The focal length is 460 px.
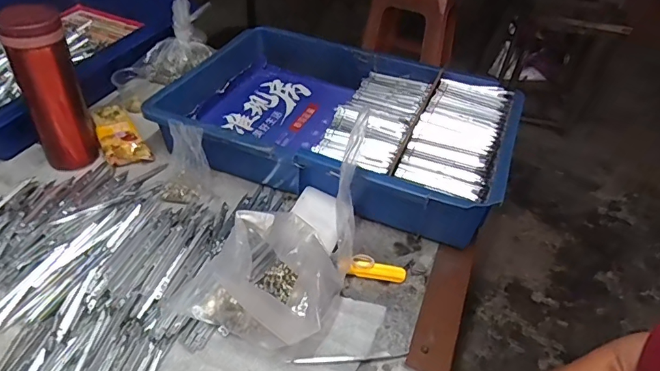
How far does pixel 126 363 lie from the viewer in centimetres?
37.9

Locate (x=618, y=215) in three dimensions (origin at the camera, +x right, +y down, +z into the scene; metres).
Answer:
(0.872, 0.090, 1.394)

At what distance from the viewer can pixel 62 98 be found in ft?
1.693

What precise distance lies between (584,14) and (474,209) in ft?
4.158

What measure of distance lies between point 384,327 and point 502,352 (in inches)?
31.08

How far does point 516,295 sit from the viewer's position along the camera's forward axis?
121.3 centimetres

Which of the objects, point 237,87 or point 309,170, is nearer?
point 309,170

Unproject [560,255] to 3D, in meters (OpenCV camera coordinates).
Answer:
(0.644, 0.195, 1.286)

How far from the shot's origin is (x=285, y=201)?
1.807 feet

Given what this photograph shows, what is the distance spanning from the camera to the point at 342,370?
393 mm

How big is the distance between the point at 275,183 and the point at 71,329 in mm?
261

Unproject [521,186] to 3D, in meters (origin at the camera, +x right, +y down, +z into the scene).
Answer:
(0.626, 0.003, 1.503)

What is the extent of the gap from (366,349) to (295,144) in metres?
0.304

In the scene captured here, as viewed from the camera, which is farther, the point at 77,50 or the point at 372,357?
the point at 77,50

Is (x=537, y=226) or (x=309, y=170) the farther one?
(x=537, y=226)

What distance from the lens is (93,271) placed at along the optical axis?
433 mm

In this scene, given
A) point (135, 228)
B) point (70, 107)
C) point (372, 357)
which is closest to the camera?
point (372, 357)

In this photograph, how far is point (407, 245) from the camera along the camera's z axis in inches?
20.31

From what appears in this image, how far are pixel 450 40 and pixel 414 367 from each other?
1561mm

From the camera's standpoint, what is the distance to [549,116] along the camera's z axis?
173.8 cm

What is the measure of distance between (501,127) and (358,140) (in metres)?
0.251

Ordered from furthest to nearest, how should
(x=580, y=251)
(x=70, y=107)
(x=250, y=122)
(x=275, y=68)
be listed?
1. (x=580, y=251)
2. (x=275, y=68)
3. (x=250, y=122)
4. (x=70, y=107)

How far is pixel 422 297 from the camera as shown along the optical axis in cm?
46.2
